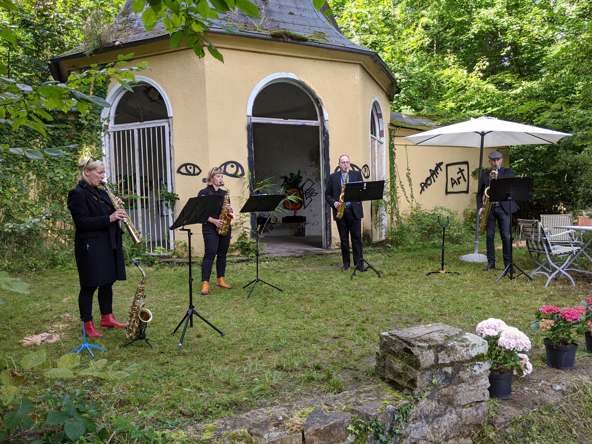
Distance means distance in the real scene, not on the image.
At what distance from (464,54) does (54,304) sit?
20.7 meters

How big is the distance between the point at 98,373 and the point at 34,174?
8.65m

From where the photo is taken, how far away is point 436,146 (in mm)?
13617

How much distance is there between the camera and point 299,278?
7.39m

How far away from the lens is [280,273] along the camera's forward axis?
7.90 metres

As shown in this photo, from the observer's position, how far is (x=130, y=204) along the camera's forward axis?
9688mm

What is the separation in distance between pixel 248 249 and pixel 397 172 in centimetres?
611

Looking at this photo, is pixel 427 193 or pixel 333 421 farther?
pixel 427 193

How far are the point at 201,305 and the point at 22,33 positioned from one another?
12.4 meters

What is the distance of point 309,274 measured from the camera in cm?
772

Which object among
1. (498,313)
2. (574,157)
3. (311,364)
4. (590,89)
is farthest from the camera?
(574,157)

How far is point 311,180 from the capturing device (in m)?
14.8

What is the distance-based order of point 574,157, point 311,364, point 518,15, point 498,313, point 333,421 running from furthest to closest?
point 518,15
point 574,157
point 498,313
point 311,364
point 333,421

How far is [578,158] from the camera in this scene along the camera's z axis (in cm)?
1204

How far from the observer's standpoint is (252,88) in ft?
29.7

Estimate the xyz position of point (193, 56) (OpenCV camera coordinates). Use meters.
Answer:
(-2.14, -3.47, 8.66)

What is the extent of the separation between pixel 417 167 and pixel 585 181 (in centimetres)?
466

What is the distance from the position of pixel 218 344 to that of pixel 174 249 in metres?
5.32

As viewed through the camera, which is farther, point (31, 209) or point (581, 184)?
point (581, 184)

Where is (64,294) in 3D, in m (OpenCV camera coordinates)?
(-3.65, 1.14, 6.54)

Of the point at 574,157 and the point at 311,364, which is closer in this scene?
the point at 311,364

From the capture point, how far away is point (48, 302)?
6.04 m

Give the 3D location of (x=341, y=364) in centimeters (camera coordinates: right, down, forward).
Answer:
(40, 125, 364)
